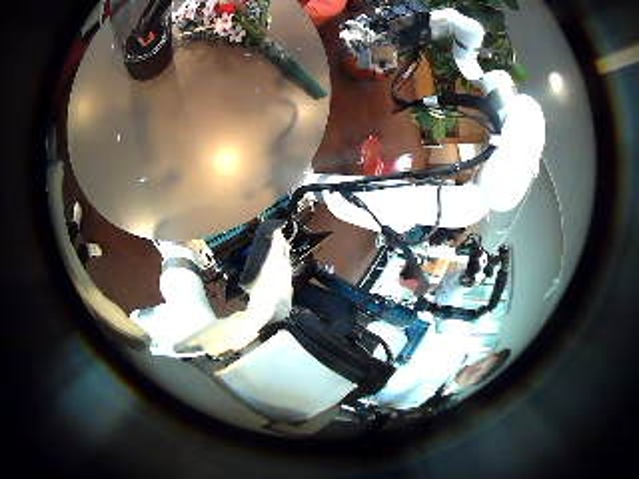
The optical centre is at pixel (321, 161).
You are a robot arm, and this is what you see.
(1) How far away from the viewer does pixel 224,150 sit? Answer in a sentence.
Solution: The distance from the camera to pixel 224,150 is 31.8 centimetres.
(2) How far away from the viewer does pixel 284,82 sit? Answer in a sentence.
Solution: The distance from the camera to pixel 284,82 is 42.4 centimetres.
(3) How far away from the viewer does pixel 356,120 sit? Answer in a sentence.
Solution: The distance from the camera to pixel 356,120 is 207.4 centimetres.
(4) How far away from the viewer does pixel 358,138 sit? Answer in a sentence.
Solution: The distance from the camera to pixel 358,138 is 211.3 centimetres.
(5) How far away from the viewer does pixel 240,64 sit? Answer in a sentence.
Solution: The distance from the camera to pixel 240,64 is 32.4 centimetres.
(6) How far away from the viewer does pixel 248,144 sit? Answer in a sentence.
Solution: The distance from the camera to pixel 248,144 is 36.1 centimetres.
